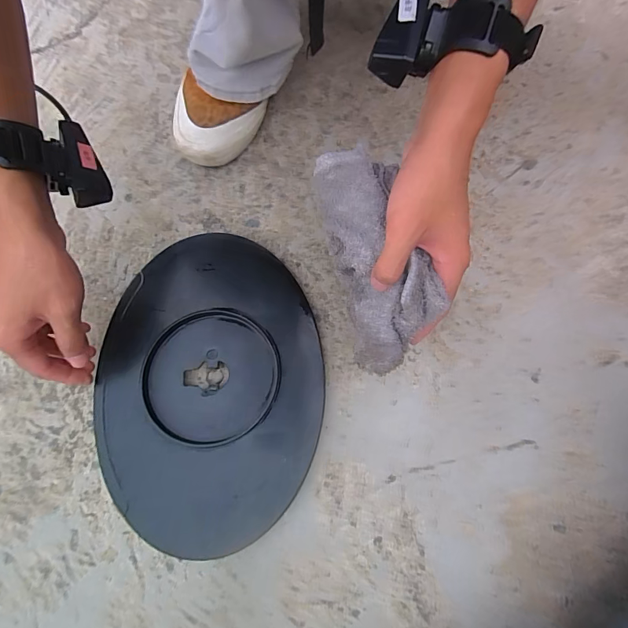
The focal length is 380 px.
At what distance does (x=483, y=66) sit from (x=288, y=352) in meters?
0.29

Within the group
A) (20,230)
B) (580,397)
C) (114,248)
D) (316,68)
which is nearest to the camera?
(20,230)

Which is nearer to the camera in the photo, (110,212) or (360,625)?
(360,625)

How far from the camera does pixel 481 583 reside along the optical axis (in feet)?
1.14

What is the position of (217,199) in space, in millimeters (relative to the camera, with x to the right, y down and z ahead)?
(-115, -141, 460)

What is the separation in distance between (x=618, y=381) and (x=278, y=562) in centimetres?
38.1

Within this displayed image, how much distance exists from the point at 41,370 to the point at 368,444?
30.3 centimetres

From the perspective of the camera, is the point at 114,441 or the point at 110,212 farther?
the point at 110,212

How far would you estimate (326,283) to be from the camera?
0.43 meters

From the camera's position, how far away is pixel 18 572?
1.222ft

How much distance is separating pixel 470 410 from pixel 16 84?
1.597ft

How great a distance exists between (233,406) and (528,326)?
1.058ft

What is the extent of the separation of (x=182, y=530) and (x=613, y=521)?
1.293 ft

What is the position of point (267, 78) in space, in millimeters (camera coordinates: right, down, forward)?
(-52, -275, 428)

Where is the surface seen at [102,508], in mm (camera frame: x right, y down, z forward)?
(-197, 181, 382)

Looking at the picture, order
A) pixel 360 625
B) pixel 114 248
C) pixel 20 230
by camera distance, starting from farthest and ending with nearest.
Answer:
pixel 114 248, pixel 360 625, pixel 20 230

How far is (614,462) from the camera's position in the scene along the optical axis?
0.36 metres

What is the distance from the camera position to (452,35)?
23.7 cm

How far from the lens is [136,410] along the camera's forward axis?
37.7 centimetres

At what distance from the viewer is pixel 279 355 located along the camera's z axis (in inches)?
15.61

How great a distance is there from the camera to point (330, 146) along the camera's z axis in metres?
0.48

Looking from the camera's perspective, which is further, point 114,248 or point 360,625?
point 114,248

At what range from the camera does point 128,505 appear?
360 millimetres
